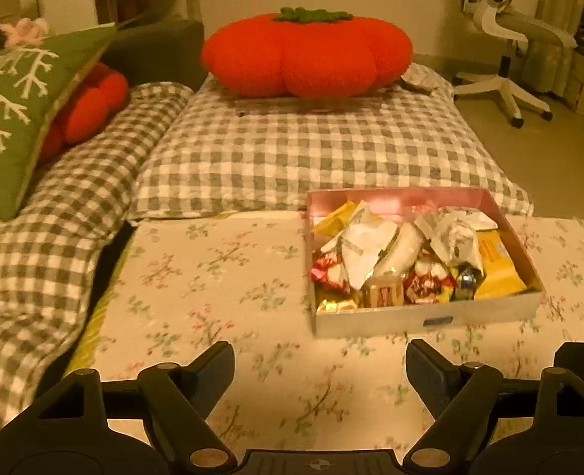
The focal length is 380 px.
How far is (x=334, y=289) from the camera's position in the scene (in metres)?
0.373

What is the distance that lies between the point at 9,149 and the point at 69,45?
0.714 ft

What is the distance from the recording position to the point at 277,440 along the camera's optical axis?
29.6 centimetres

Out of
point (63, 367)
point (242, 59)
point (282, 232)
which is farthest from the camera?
point (242, 59)

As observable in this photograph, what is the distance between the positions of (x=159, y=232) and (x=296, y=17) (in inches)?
16.55

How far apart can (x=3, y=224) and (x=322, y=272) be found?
0.451 metres

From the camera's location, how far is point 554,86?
1779 mm

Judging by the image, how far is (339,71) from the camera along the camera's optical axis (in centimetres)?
51.7

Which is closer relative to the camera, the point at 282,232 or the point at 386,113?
the point at 282,232

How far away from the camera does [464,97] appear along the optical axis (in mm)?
1708

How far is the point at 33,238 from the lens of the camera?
39.8 centimetres

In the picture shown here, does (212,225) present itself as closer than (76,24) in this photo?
Yes

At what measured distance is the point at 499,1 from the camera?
114.7 centimetres

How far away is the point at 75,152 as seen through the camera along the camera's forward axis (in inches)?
22.49

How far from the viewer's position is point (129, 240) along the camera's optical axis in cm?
49.5

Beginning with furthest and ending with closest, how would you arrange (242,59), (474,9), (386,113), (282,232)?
(474,9), (386,113), (242,59), (282,232)

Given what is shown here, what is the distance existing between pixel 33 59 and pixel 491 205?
749 millimetres

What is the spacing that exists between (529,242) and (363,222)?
0.271 m

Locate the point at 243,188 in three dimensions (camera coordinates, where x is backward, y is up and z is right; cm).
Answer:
(-50.7, 6.6, -6.5)

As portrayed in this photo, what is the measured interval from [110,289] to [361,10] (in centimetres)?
213.1

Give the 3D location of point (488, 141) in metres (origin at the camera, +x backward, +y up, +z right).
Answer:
(-1.391, 0.410, 0.809)

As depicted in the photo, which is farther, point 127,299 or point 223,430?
point 127,299

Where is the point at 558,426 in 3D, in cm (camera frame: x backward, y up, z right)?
(-5.6, -3.9, 5.4)
